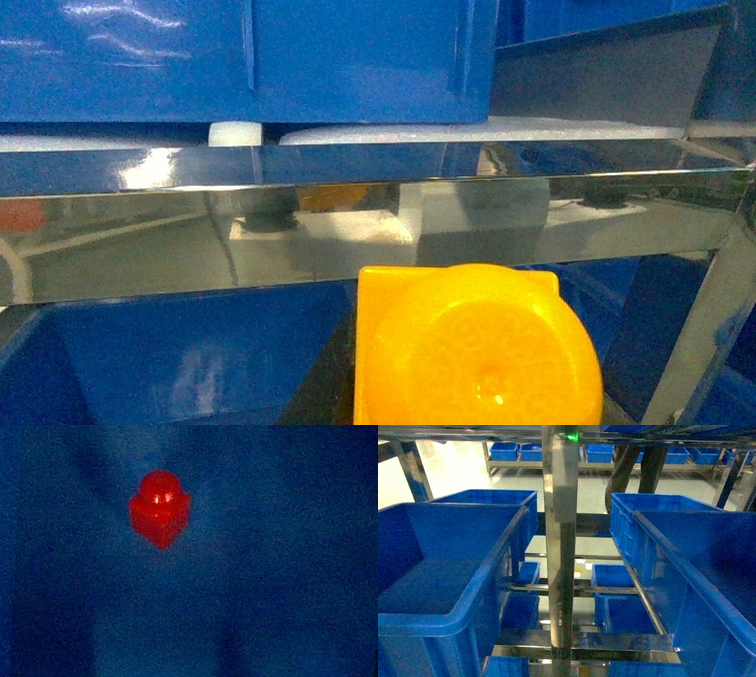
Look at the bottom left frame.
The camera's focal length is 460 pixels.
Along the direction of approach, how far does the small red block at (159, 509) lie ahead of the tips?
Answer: 192mm
